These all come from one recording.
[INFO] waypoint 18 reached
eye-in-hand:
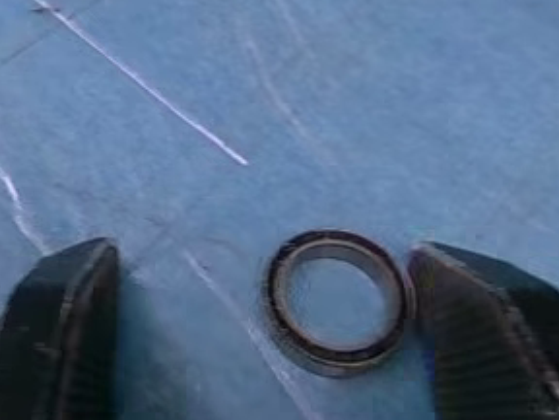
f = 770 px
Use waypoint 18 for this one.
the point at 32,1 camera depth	5.0 inches.
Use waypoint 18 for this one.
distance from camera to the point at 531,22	5.8 inches.
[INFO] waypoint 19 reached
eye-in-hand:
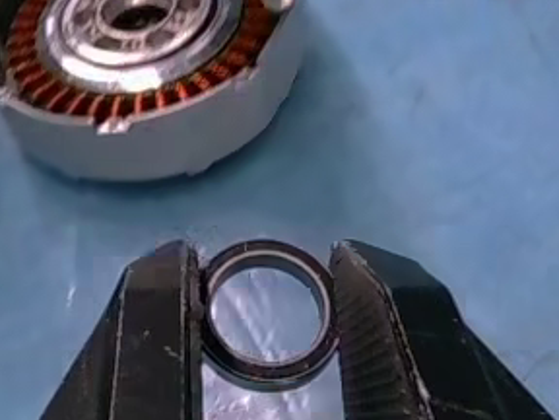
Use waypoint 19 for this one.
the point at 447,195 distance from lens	7.7 inches.
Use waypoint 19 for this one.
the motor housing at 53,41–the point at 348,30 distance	3.5 inches.
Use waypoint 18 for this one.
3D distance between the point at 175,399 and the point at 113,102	1.9 inches.
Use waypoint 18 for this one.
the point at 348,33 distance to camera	5.3 inches.
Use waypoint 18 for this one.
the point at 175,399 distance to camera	3.7 inches.
